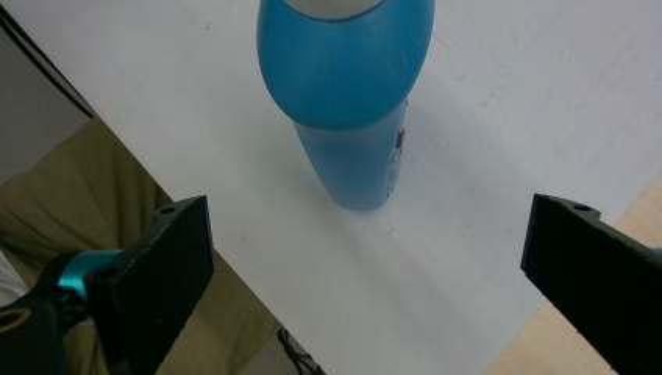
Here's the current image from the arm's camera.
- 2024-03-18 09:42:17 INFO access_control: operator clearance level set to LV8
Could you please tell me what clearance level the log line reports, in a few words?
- The level is LV8.
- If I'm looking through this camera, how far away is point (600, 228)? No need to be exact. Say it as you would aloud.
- Three inches
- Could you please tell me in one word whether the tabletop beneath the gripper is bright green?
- White.
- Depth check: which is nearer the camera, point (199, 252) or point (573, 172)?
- Point (199, 252)
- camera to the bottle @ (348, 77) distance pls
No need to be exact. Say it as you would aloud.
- Four inches
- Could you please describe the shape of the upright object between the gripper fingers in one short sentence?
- It is tall and rounded, with a wider upper part that narrows towards its base.
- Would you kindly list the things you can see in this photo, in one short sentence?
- I can see a blue bottle, a white tabletop, two black gripper fingers, brown fabric and a dark cable.
